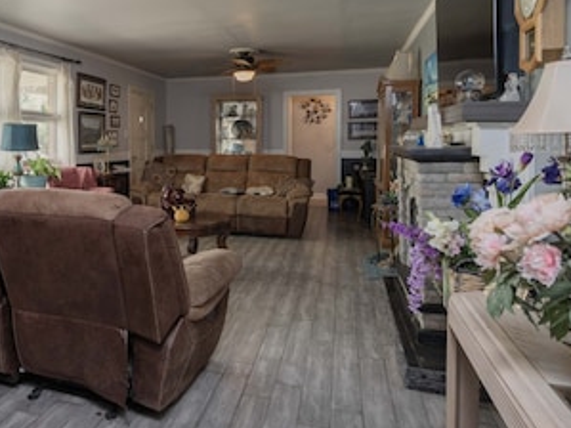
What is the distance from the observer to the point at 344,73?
27.7 feet

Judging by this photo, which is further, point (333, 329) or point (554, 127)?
point (333, 329)

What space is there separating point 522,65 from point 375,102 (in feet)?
20.5

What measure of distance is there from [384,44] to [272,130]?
9.78 ft

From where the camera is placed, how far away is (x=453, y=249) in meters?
1.47

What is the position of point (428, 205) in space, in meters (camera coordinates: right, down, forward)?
(0.72, -0.08, 2.86)

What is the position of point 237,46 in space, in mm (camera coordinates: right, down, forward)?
(-655, -2213, 5862)

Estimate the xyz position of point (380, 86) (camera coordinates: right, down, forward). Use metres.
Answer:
(1.03, -1.54, 5.75)

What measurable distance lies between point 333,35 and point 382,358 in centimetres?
398

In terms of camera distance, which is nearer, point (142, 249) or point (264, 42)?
point (142, 249)

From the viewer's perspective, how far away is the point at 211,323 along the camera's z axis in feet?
7.56

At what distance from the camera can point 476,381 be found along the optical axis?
6.21ft

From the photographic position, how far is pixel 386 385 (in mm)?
2591

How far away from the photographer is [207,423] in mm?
2073

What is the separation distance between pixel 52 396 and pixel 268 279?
7.66ft

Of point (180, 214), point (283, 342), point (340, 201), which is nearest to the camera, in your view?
point (283, 342)

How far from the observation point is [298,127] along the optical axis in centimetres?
940

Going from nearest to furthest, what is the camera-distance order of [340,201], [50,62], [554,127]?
[554,127], [50,62], [340,201]

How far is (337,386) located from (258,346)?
0.54m

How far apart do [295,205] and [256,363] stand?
3343 mm

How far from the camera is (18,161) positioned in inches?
164

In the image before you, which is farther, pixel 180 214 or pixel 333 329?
pixel 180 214

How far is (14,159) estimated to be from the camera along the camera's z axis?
440 centimetres
